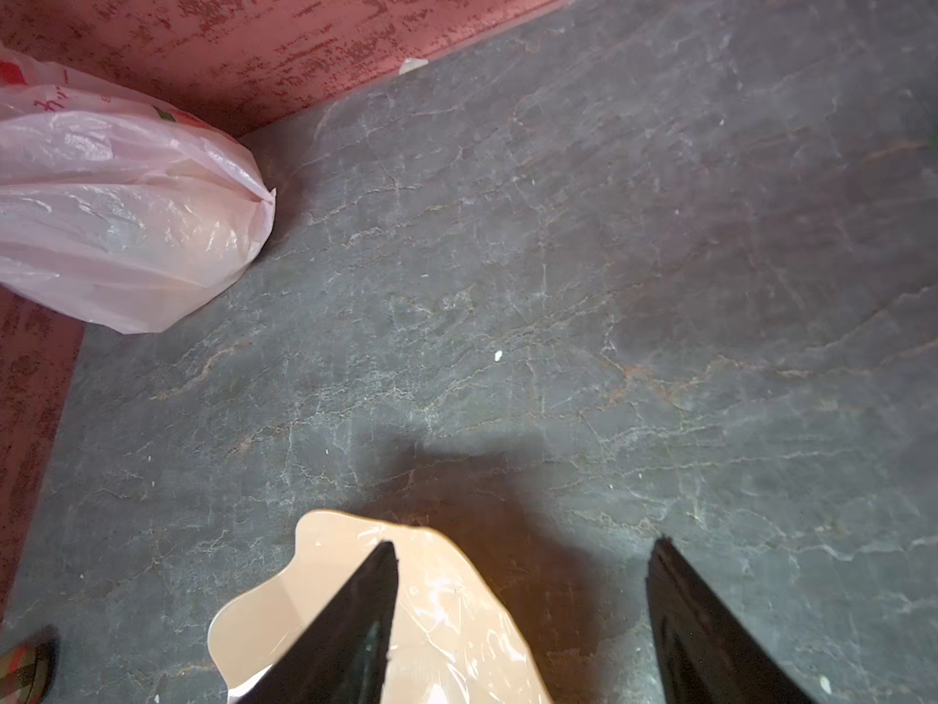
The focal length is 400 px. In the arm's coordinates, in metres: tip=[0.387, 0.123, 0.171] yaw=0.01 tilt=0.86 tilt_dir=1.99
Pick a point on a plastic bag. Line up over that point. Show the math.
Plastic bag: at (119, 203)
Where the gripper would land: (627, 510)
Gap right in the picture ≈ -0.365 m
Gap up in the picture ≈ 0.221 m
Picture right, in the arm's axes = (cos(yaw), sin(yaw)) = (cos(0.01), sin(0.01)) = (1.000, 0.010)
Picture up, in the arm's axes = (-sin(yaw), cos(yaw)) = (-0.010, 1.000)
Move = gap right · picture right + gap up · picture up = -0.365 · (1.000, 0.010) + 0.221 · (-0.010, 1.000) = (-0.367, 0.217) m
Goal = tip + move = (0.387, 0.123) + (-0.367, 0.217) = (0.020, 0.340) m
Distance to move = √((-0.367)² + 0.217²) = 0.426 m
Lined up to begin with (within 0.02 m)? 0.426 ≥ 0.02, so no
